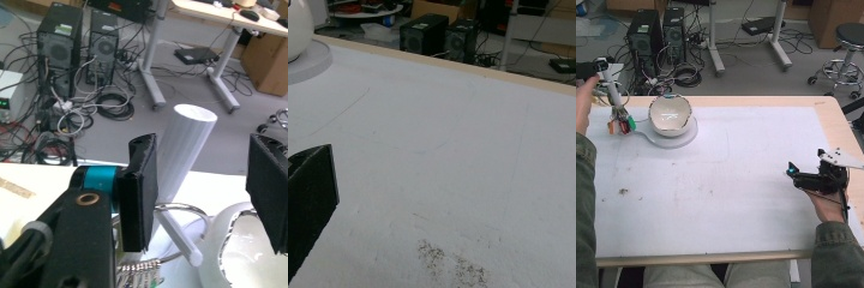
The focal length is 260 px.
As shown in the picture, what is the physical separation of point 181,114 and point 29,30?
2.202 meters

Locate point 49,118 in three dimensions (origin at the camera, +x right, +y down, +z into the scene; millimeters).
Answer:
(-455, -127, 1345)

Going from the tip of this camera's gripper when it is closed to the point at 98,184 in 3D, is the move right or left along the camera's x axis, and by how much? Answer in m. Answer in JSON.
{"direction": "left", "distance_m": 0.038}

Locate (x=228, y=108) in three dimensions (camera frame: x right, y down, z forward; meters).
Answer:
(0.614, -0.257, 1.826)

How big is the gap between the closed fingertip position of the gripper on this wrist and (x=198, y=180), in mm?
359

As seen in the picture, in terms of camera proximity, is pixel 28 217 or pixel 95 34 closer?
pixel 28 217

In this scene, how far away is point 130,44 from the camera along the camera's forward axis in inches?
85.61

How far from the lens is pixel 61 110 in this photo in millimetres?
1405

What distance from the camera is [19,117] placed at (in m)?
1.327

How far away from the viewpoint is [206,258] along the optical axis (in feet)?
0.858

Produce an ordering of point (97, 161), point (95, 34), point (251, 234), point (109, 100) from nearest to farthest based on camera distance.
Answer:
point (251, 234) < point (97, 161) < point (95, 34) < point (109, 100)

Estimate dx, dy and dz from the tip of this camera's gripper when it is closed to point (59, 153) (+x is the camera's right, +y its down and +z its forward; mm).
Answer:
(-394, 38, 1102)

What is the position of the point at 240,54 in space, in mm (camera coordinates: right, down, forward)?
(974, -903, 2519)

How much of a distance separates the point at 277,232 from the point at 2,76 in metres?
1.436

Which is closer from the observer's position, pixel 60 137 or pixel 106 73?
pixel 60 137

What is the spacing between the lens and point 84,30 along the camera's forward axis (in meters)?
1.778

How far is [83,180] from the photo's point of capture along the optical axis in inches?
3.27

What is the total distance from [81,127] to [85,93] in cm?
31.5

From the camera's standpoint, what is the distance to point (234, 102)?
1.812 m

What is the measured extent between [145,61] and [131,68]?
0.166 metres

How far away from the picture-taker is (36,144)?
122.5 cm

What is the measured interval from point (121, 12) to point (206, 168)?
185.4 centimetres

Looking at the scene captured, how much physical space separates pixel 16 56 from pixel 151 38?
0.853 m

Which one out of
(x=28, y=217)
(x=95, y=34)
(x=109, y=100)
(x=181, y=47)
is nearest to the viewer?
(x=28, y=217)

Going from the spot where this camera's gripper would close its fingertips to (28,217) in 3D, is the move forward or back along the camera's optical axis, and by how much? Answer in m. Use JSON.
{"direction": "forward", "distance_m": 0.225}

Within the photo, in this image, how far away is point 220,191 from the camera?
0.446 meters

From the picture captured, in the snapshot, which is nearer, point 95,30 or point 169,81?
point 95,30
